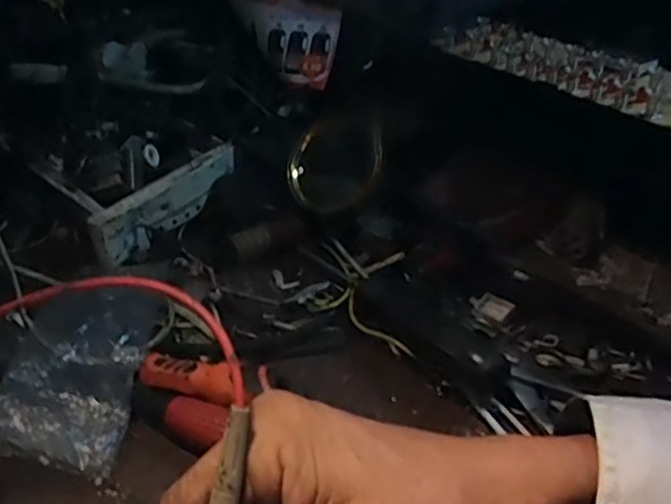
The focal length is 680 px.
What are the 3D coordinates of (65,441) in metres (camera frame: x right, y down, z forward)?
(-0.130, 0.091, 0.322)

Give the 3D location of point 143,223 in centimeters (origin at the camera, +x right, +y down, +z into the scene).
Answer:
(-13.4, -2.0, 46.7)

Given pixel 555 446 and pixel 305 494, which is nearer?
pixel 305 494

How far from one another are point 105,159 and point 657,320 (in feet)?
1.24

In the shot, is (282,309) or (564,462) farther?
(282,309)

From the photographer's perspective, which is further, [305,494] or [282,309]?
[282,309]

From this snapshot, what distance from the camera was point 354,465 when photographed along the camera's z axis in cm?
22.8

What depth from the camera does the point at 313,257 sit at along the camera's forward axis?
45.7 cm

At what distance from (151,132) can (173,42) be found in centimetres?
11.4

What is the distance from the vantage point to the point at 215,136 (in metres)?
0.53

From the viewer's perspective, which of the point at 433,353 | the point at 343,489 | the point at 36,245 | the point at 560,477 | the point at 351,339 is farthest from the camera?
the point at 36,245

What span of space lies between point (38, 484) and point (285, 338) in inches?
6.09

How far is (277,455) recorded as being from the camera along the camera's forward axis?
0.23 m

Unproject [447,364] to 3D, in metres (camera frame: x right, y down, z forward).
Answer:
(0.059, 0.060, 0.370)

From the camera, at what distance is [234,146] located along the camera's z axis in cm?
51.1

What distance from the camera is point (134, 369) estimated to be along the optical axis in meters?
0.37

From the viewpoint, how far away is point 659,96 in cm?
40.7

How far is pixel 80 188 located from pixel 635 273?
37.3 centimetres

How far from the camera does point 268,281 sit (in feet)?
1.52

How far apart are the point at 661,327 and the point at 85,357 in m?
0.32

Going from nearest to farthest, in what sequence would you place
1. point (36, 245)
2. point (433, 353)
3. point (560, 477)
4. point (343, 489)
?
point (343, 489), point (560, 477), point (433, 353), point (36, 245)

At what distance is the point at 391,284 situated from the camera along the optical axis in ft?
1.45

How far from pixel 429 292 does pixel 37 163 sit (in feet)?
1.01
